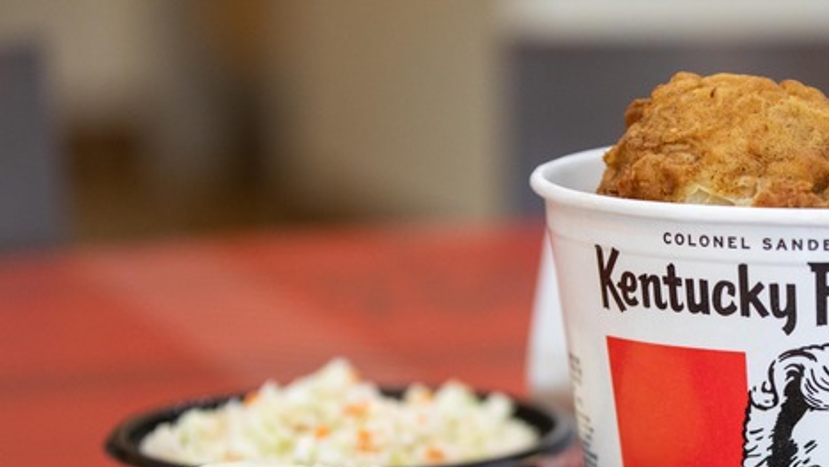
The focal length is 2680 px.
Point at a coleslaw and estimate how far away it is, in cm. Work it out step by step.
Position in the image: (347, 427)
Endpoints: (144, 437), (531, 427)
Size in the image = √((531 − 144)² + (437 − 427)²) = 387 px
Actual size ≈ 13.0 cm
Depth = focal length × actual size ÷ size in the image = 2680 × 13.0 ÷ 387 = 90.0 cm
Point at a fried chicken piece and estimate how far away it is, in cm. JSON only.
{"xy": [757, 148], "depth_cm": 72.3}
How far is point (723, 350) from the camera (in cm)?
72.5
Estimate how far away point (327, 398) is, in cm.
92.0
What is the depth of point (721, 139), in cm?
72.5
